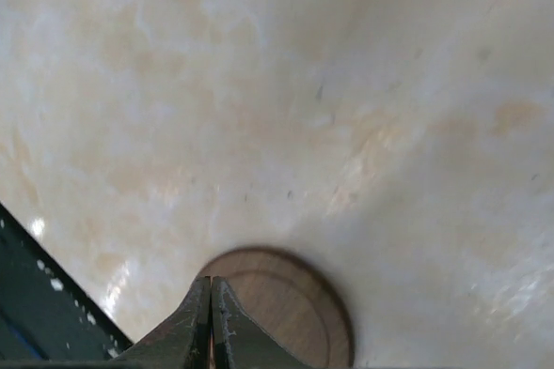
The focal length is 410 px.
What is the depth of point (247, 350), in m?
0.081
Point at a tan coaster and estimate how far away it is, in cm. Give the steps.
Location: (288, 296)
Opposite edges: (232, 250), (353, 354)
Apparent size = √((353 − 232)² + (354 − 250)²) = 160 px
Actual size ≈ 7.5 cm
Distance from the camera = focal length × actual size / apparent size = 410 × 7.5 / 160 = 19.2 cm
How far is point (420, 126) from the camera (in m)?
0.162
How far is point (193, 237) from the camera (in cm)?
21.8
